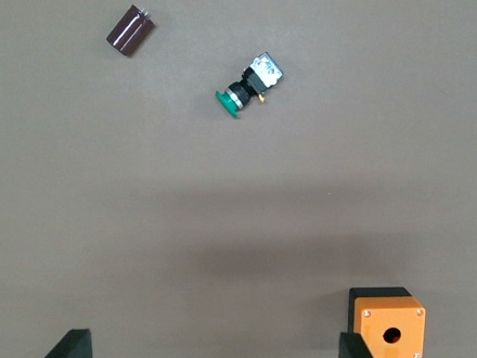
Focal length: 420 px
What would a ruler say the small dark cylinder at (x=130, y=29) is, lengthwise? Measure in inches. Around 2.1 in long.
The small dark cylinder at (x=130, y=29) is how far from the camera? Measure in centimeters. Its depth is about 47.9 cm.
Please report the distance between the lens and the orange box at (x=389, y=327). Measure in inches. 19.9 in or so.
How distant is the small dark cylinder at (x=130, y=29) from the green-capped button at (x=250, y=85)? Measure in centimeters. Estimated: 15.2 cm.
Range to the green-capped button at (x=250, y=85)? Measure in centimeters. About 49.0 cm.
